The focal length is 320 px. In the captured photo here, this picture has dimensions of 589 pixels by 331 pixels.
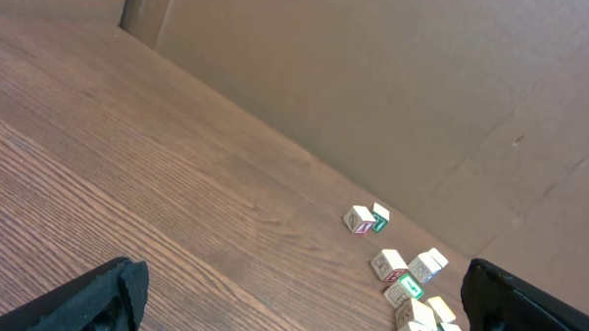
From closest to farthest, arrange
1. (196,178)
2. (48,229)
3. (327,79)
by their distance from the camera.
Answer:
(48,229), (196,178), (327,79)

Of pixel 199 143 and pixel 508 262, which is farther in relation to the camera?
pixel 508 262

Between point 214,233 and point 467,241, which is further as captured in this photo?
point 467,241

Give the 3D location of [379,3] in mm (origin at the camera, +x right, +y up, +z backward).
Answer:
(144, 273, -533)

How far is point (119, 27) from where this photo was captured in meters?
0.653

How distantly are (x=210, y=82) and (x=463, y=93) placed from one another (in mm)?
491

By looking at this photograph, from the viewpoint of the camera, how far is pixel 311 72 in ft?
1.988

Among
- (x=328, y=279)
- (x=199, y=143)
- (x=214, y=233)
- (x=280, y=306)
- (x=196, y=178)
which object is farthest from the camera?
(x=199, y=143)

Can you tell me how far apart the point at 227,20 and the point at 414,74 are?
14.61 inches

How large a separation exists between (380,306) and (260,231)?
0.167 metres

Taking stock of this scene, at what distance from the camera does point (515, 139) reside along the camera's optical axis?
53.6 centimetres

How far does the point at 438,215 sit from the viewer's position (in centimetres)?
62.0

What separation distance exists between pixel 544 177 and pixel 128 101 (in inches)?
26.80

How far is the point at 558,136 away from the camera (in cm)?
51.6

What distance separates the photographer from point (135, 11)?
2.238 ft

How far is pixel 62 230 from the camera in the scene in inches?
9.88

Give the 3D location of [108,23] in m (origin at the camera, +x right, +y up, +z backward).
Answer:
(-0.382, 0.292, -0.643)

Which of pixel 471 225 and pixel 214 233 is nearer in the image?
pixel 214 233

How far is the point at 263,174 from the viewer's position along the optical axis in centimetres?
47.6

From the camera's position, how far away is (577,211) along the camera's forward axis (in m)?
0.545

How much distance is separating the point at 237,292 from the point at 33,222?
173 mm

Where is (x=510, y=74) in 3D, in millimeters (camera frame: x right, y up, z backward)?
(346, 145, -507)

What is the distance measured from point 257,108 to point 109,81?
279 millimetres
